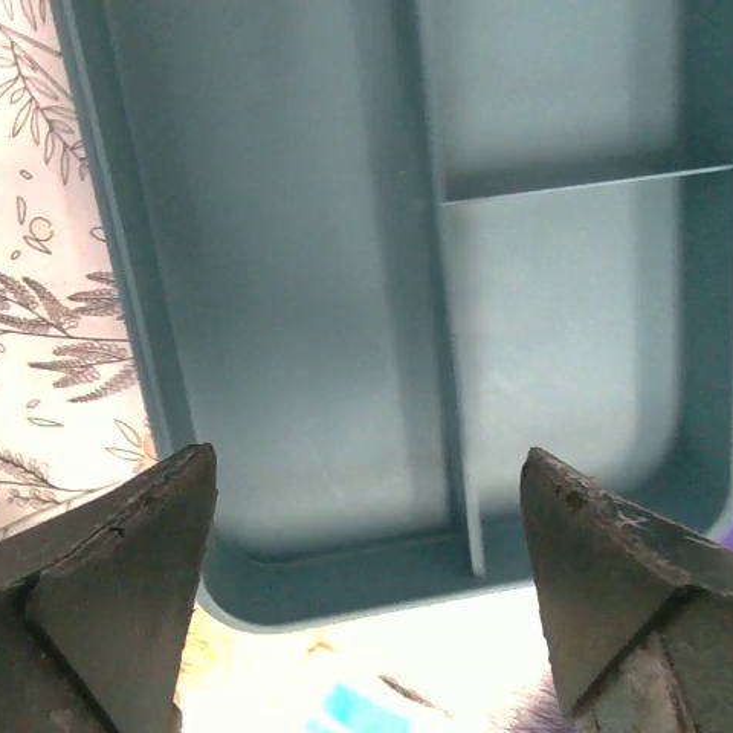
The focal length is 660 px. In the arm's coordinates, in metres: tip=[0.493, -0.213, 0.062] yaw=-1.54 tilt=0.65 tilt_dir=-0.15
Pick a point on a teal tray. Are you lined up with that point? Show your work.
Teal tray: pixel (420, 187)
Spot straight below the gripper: (344, 401)
Gap right in the image ≈ 0.022 m
Gap up in the image ≈ 0.061 m
Image right, in the arm's axes = (cos(yaw), sin(yaw)) = (cos(-1.54), sin(-1.54)) = (0.031, -1.000)
Image up, in the arm's axes = (-sin(yaw), cos(yaw)) = (1.000, 0.031)
Move = gap right · image right + gap up · image up = 0.022 · (0.031, -1.000) + 0.061 · (1.000, 0.031) = (0.062, -0.020) m
Goal = tip + move = (0.493, -0.213) + (0.062, -0.020) = (0.555, -0.233) m
Length of the move = √(0.062² + (-0.020)²) = 0.065 m
Lined up (within 0.02 m)? 0.065 ≥ 0.02, so no
